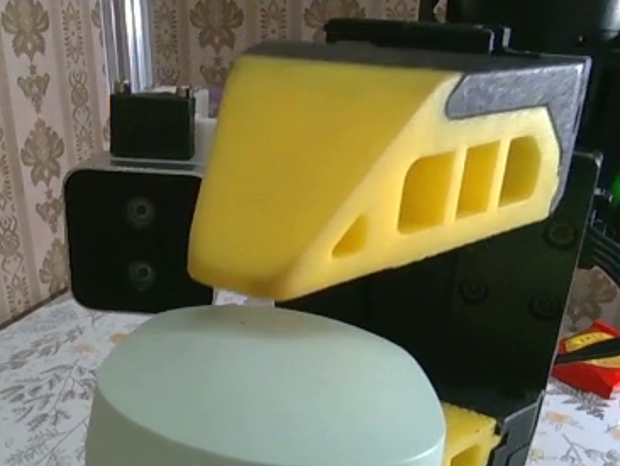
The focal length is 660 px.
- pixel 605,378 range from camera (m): 0.561
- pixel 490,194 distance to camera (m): 0.101
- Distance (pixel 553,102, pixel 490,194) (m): 0.019
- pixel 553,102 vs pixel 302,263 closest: pixel 302,263
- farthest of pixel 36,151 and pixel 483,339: pixel 36,151
